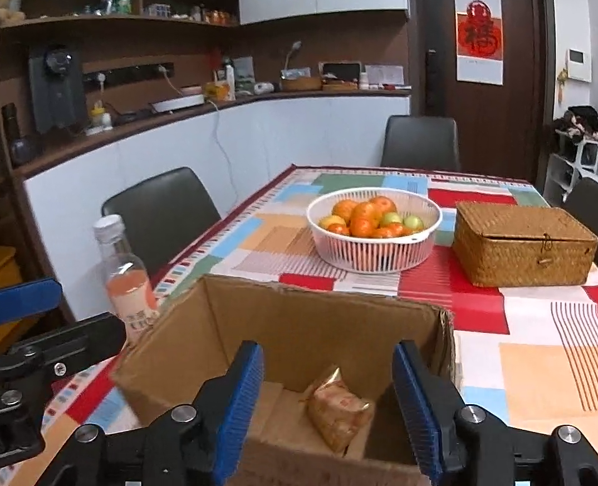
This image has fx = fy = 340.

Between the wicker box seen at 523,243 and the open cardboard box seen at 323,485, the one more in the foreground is the open cardboard box.
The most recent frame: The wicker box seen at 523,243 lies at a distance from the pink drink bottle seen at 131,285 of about 57.7 centimeters.
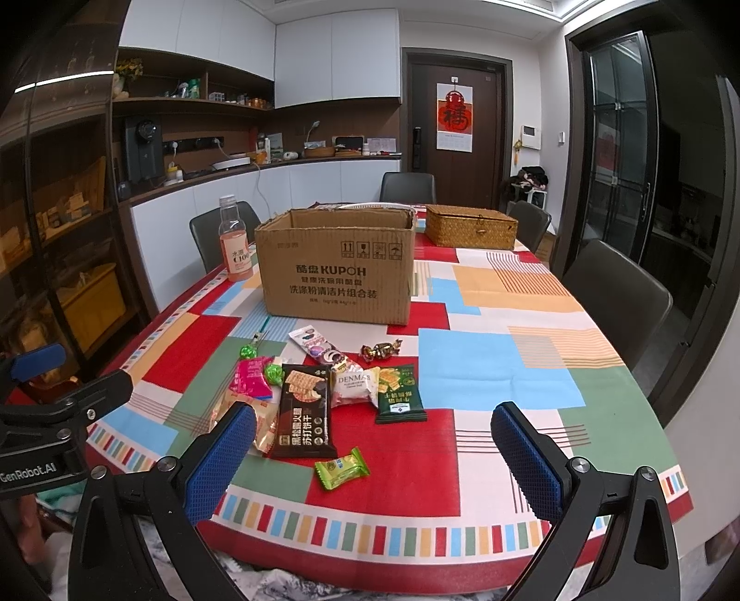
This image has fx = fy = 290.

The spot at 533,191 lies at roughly 189.2 centimeters from the camera.
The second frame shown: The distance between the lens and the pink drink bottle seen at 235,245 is 55.5 centimeters.
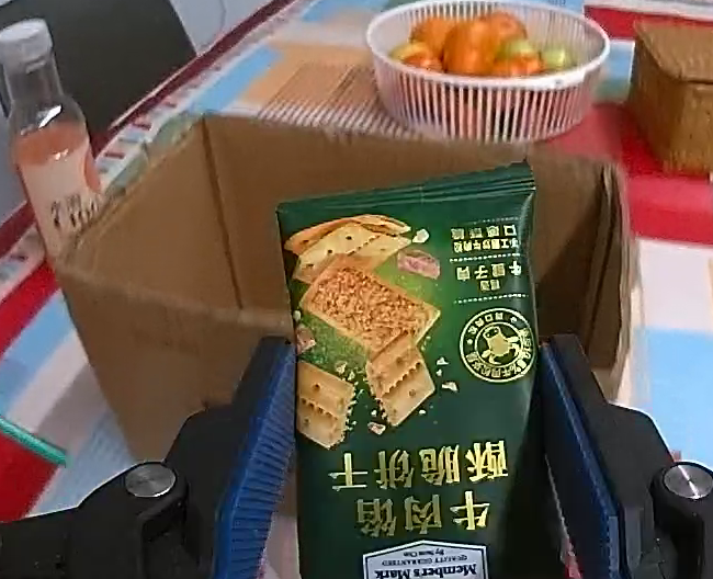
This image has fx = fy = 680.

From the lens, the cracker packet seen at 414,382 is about 11.7 centimeters away.
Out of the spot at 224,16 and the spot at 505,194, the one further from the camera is the spot at 224,16.
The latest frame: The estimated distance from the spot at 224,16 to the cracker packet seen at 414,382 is 192.2 centimeters.
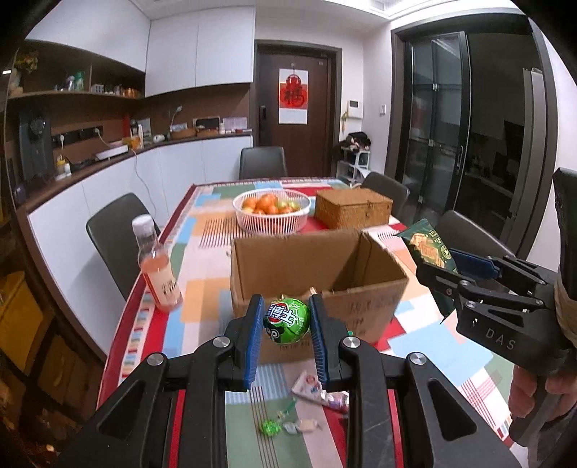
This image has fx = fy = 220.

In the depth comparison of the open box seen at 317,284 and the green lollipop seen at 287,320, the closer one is the green lollipop.
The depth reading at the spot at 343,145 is 223.6 centimeters.
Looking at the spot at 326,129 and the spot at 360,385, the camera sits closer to the spot at 360,385.
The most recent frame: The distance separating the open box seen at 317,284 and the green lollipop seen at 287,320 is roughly 33.6 centimeters.
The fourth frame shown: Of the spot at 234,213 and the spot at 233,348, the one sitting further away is the spot at 234,213.
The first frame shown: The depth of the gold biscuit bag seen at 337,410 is 28.7 centimeters.
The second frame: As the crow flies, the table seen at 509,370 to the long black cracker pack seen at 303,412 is 26.4 centimeters.
